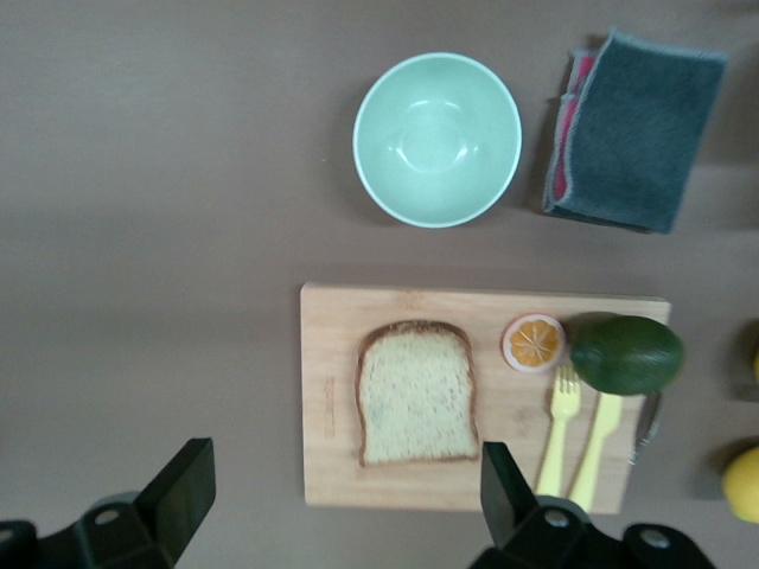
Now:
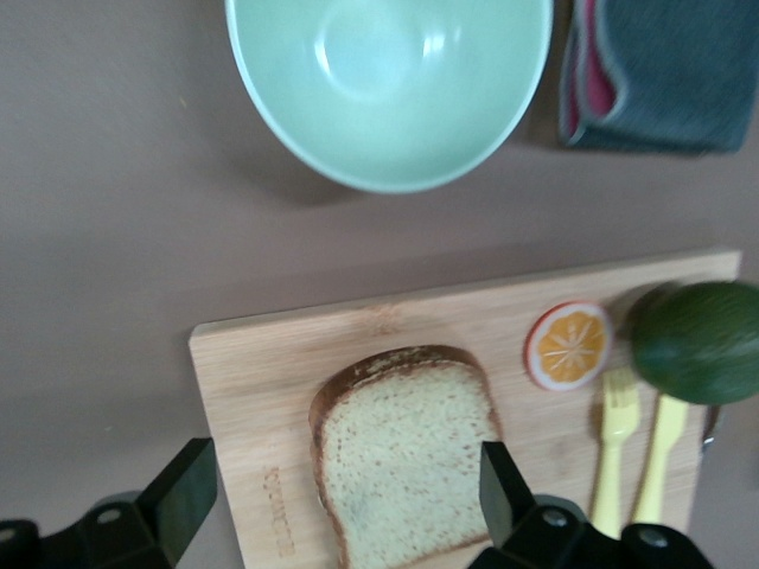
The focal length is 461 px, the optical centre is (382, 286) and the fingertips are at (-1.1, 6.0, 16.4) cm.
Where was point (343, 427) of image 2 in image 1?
[376, 358]
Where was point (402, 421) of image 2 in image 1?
[412, 363]
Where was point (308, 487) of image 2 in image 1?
[350, 396]
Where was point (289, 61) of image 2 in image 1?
[382, 149]
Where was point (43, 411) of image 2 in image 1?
[216, 314]
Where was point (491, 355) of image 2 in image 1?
[478, 336]
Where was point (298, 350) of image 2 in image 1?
[359, 307]
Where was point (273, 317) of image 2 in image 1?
[349, 285]
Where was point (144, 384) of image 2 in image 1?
[271, 310]
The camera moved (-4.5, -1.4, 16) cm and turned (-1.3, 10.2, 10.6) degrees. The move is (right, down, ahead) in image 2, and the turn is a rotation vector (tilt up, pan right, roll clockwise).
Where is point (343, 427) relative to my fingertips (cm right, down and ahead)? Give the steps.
In image 1: (376, 358)
Lens distortion: small
Corrected for the turn = (376, 358) rotated by (1.3, -10.2, -10.6) degrees = (306, 356)
Disparity in y = 356 − 427 = -71 px
Pixels from centre = 356 − 286 = 70 px
Depth = (focal length × move down − pixels from centre × move ahead) / disparity = (461 × (-1.4) − 70 × 16) / (-71) = (-645.4 − 1120) / (-71) = -1765.4 / (-71) = 24.9 cm
Right of the camera = (x − centre x) × depth / focal length = (343 − 382) × 24.9 / 461 = -2.1 cm
Down from the camera = (y − centre y) × depth / focal length = (427 − 286) × 24.9 / 461 = 7.6 cm
From the fingertips = (right, down, depth) − fingertips = (-2.1, 7.6, 24.9) − (-1.1, 6.0, 16.4) = (-1.0, 1.6, 8.5) cm
Between the fingers? no
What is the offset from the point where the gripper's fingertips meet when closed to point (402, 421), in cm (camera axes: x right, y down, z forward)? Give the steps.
In image 1: (412, 363)
Lens distortion: small
Corrected for the turn = (412, 363) rotated by (1.3, -10.2, -10.6) degrees = (343, 353)
Disparity in y = 353 − 421 = -68 px
Pixels from centre = 353 − 286 = 67 px
Depth = (focal length × move down − pixels from centre × move ahead) / disparity = (461 × (-1.4) − 67 × 16) / (-68) = (-645.4 − 1072) / (-68) = -1717.4 / (-68) = 25.3 cm
Right of the camera = (x − centre x) × depth / focal length = (402 − 382) × 25.3 / 461 = 1.1 cm
Down from the camera = (y − centre y) × depth / focal length = (421 − 286) × 25.3 / 461 = 7.4 cm
From the fingertips = (right, down, depth) − fingertips = (1.1, 7.4, 25.3) − (-1.1, 6.0, 16.4) = (2.2, 1.4, 8.9) cm
Between the fingers? no
